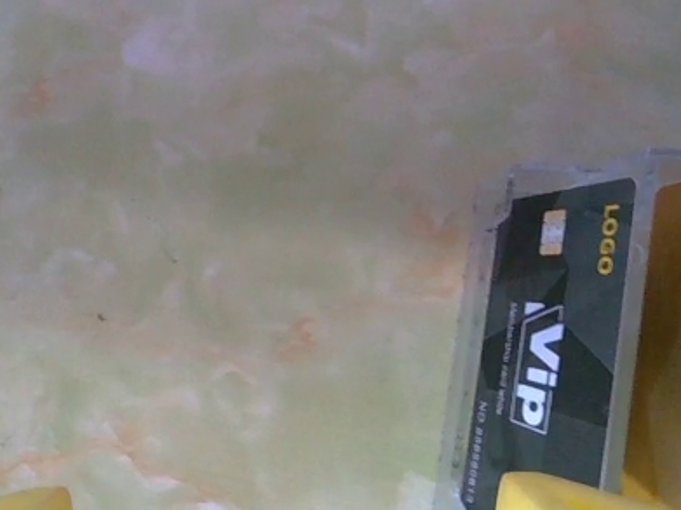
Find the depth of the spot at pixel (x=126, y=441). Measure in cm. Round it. 21 cm or so.
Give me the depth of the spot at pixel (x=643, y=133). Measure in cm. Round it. About 20 cm.
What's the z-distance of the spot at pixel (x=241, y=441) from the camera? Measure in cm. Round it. Close to 20 cm.
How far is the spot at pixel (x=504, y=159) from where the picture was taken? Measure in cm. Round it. Around 20 cm.
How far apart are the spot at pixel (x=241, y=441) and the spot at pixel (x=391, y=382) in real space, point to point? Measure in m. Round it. Straight line: 0.05 m.
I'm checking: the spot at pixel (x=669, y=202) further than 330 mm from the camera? no
